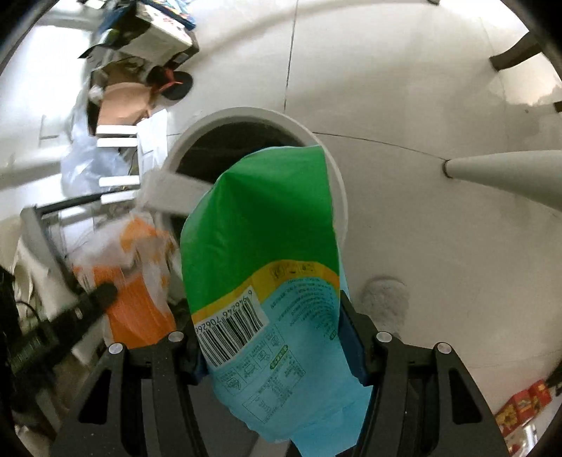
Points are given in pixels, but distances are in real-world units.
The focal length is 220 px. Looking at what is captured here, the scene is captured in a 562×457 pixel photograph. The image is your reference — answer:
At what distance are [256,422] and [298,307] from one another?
0.224 feet

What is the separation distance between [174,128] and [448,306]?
2.714 feet

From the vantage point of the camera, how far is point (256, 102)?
0.365 metres

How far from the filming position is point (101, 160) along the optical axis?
0.440 m

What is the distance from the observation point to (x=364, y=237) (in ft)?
1.353

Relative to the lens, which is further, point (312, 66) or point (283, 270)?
point (312, 66)

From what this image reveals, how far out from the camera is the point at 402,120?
0.994ft

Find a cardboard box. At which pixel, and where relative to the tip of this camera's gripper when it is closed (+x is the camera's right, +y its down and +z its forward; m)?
[119,105], offset (-0.466, -0.421, 0.279)

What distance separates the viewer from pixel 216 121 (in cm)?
16.1

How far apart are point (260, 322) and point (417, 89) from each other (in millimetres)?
436

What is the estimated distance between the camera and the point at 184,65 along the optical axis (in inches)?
15.28

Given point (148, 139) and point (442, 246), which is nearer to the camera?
point (442, 246)

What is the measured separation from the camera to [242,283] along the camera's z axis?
0.084 meters

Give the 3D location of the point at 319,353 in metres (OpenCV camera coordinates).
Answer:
(0.022, 0.062, 0.102)

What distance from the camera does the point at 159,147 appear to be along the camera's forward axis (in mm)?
485

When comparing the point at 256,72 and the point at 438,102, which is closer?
the point at 438,102

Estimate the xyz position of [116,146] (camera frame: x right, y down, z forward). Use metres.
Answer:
(-0.482, -0.272, 0.460)

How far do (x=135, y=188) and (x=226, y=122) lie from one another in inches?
21.86
